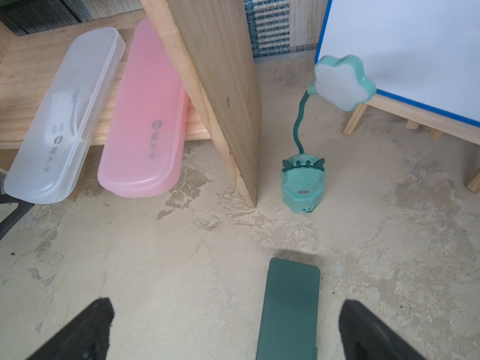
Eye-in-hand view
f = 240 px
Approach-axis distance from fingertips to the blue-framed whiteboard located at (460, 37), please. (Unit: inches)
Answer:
Approximately 9.4 in.
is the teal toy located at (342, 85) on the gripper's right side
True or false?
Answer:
True.
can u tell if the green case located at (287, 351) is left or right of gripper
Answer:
Right.
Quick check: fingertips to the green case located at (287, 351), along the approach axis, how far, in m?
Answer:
Approximately 0.120 m.
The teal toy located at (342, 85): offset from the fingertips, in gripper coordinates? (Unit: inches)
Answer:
Right by 3.5 in / up by 2.5 in / forward by 5.4 in.
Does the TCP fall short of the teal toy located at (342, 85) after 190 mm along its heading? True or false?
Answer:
False.
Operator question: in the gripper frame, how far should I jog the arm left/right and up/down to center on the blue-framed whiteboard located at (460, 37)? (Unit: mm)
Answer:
Right by 255 mm / up by 98 mm.
